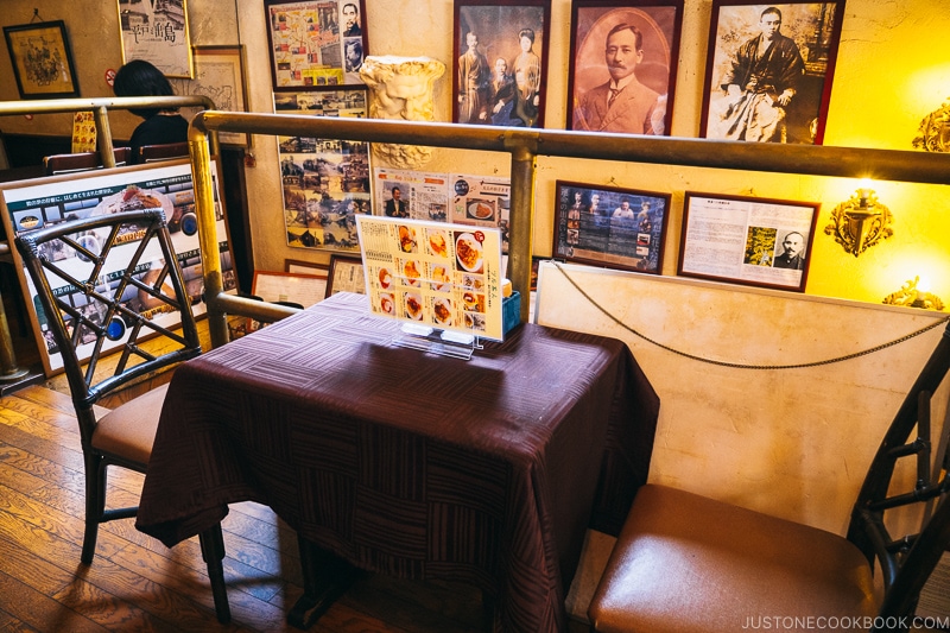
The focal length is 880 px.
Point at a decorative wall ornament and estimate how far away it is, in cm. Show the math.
Position in the image: (401, 101)
Edges: (399, 57), (405, 168)
Size in pixels = √((405 − 399)² + (168 − 57)²) = 111 px
Physical size ≈ 43.4 cm
Depth = focal length × physical size / size in pixels = 880 × 43.4 / 111 = 344.1 cm
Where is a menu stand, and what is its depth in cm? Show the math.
Position in the image: (437, 341)
Edges: (394, 336), (482, 348)
Size in pixels = √((482 − 394)² + (348 − 336)²) = 89 px
Physical size ≈ 18.1 cm
Depth = focal length × physical size / size in pixels = 880 × 18.1 / 89 = 179.0 cm
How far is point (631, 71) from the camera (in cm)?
319.7
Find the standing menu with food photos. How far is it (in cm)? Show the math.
Position in the image: (434, 273)
Edges: (360, 241), (500, 303)
Size in pixels = √((500 − 360)² + (303 − 241)²) = 153 px
Physical size ≈ 30.3 cm
Depth = focal length × physical size / size in pixels = 880 × 30.3 / 153 = 174.3 cm
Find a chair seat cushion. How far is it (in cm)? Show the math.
Position in the image: (131, 426)
Edges: (106, 453), (168, 385)
Size in pixels = √((168 − 106)² + (453 − 385)²) = 92 px
Physical size ≈ 22.2 cm
Depth = focal length × physical size / size in pixels = 880 × 22.2 / 92 = 212.3 cm
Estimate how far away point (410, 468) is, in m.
1.593
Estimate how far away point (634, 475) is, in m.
1.863
